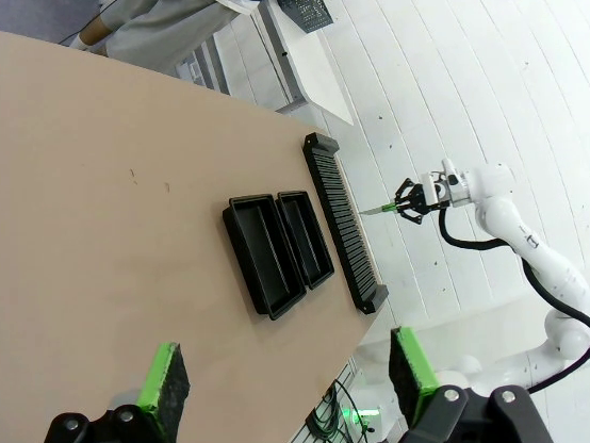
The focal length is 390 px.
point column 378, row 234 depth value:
2.1 m.
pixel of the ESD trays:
column 279, row 245
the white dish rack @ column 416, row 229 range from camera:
Not found.
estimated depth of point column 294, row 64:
1.2 m.
